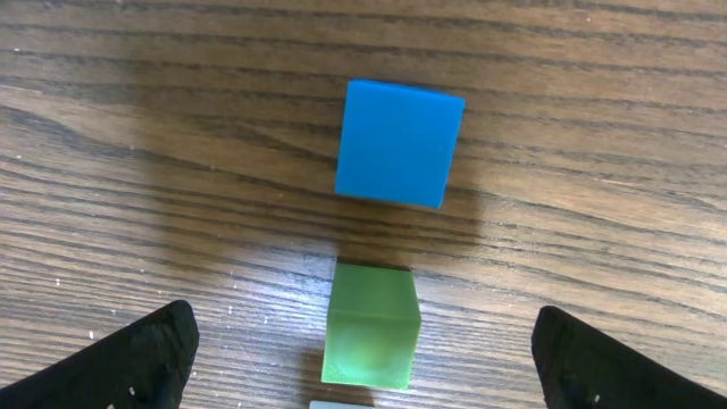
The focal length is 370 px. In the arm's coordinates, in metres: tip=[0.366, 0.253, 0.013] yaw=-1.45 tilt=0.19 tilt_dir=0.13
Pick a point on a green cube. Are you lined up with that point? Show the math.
Green cube: at (375, 317)
Where the gripper would land: (363, 316)
Offset right in the image: about 0.003 m
Offset up in the image: about 0.000 m
Image right, in the arm's axes = (cos(yaw), sin(yaw)) = (cos(-1.45), sin(-1.45)) = (0.121, -0.993)
Image up, in the arm's axes = (-sin(yaw), cos(yaw)) = (0.993, 0.121)
Move = offset right * image right + offset up * image up = 0.003 * (0.121, -0.993) + 0.000 * (0.993, 0.121) = (0.000, -0.003) m
New position = tip + move = (0.366, 0.253) + (0.000, -0.003) = (0.366, 0.250) m
Length of the move = sqrt(0.000^2 + (-0.003)^2) = 0.003 m
Lined up (within 0.02 m)? 0.003 < 0.02, so yes
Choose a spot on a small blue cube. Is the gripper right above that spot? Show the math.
Small blue cube: at (402, 119)
Where the gripper would land: (363, 316)
Offset right in the image: about 0.007 m
Offset up in the image: about 0.052 m
Image right, in the arm's axes = (cos(yaw), sin(yaw)) = (cos(-1.45), sin(-1.45)) = (0.121, -0.993)
Image up, in the arm's axes = (-sin(yaw), cos(yaw)) = (0.993, 0.121)
Move = offset right * image right + offset up * image up = 0.007 * (0.121, -0.993) + 0.052 * (0.993, 0.121) = (0.052, -0.001) m
New position = tip + move = (0.366, 0.253) + (0.052, -0.001) = (0.418, 0.252) m
Length of the move = sqrt(0.052^2 + (-0.001)^2) = 0.052 m
Lined up (within 0.02 m)? 0.052 >= 0.02, so no
